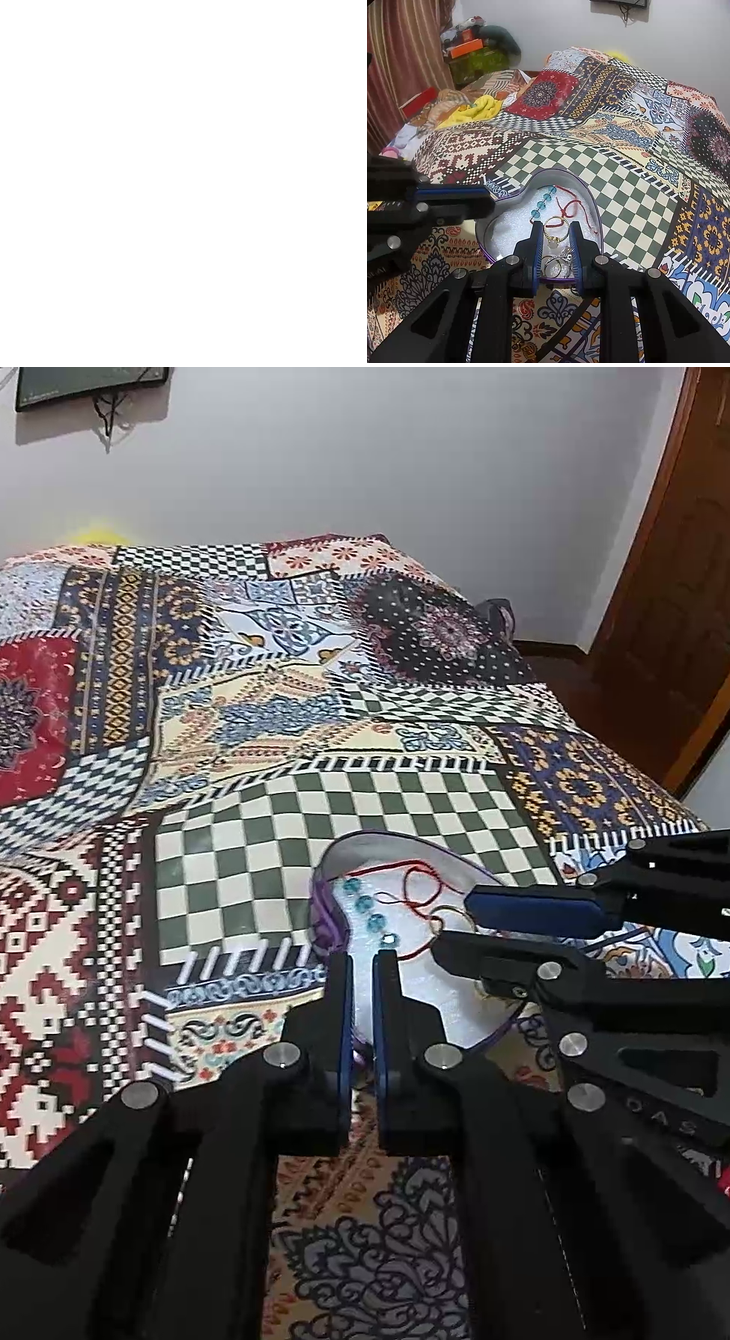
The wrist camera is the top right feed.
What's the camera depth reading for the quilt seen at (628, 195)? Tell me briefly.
Roughly 0.173 m from the viewpoint.

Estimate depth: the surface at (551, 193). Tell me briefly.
0.159 m or so.

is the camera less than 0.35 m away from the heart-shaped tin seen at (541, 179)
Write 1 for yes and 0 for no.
1

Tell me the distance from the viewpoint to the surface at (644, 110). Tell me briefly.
About 0.382 m from the camera.

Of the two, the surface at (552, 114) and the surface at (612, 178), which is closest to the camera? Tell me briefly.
That would be the surface at (612, 178).

